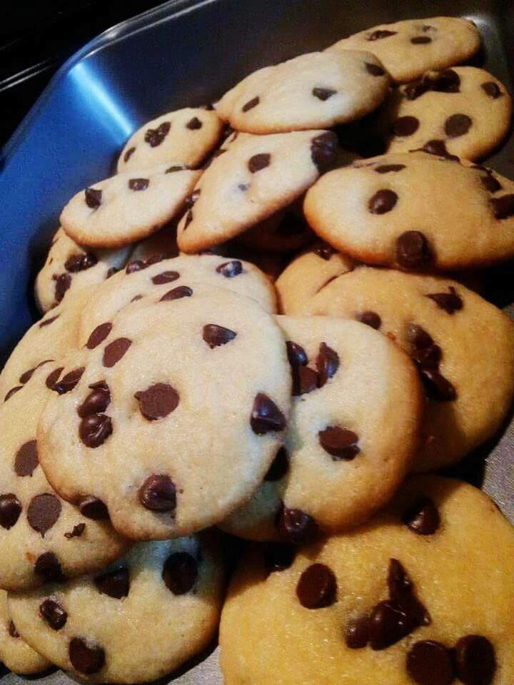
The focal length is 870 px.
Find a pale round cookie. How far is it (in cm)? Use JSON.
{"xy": [170, 412], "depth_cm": 21.8}
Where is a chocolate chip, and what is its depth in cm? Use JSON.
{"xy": [326, 364], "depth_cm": 22.5}
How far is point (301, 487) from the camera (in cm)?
21.8
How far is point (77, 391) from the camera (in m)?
0.232
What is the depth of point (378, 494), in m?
0.216
